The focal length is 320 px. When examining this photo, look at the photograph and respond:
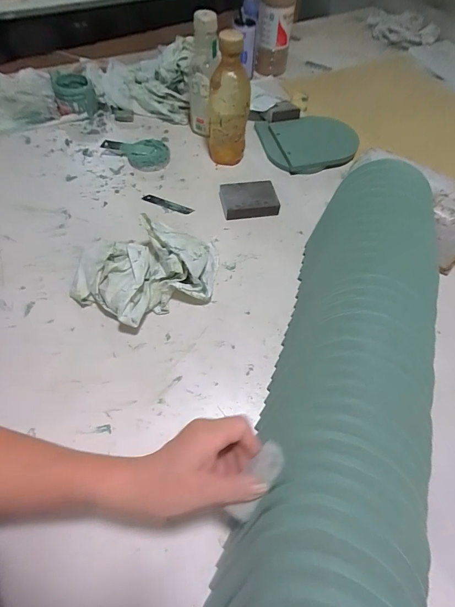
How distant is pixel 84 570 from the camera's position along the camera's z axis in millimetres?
328

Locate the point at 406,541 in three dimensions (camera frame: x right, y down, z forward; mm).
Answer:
(140, 187, 253)

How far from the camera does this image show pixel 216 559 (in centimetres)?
34.5

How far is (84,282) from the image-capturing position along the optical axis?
0.49m

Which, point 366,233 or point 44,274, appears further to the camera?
point 44,274

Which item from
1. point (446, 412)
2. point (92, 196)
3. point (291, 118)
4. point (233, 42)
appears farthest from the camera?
point (291, 118)

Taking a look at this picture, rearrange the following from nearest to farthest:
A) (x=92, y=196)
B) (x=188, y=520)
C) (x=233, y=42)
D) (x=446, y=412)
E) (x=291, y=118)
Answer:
(x=188, y=520) < (x=446, y=412) < (x=233, y=42) < (x=92, y=196) < (x=291, y=118)

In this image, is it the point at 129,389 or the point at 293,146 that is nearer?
the point at 129,389

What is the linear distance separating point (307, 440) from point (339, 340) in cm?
11.0

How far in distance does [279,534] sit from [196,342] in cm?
25.9

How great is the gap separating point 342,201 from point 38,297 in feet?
1.60

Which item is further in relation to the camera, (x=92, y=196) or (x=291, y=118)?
(x=291, y=118)

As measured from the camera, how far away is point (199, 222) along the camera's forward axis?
0.58m

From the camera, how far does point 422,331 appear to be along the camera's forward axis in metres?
0.36

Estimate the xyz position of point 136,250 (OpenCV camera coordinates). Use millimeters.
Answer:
(-139, -81, 493)

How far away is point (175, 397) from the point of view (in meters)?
0.43

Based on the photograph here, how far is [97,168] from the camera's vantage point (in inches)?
25.59

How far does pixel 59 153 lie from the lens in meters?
0.67

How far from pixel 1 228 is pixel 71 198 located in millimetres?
129

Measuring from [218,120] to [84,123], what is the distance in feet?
1.03

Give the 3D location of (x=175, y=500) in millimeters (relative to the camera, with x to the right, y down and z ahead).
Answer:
(-43, 165, 270)

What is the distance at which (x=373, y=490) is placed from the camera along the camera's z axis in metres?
0.27

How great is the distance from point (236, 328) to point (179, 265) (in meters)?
0.13
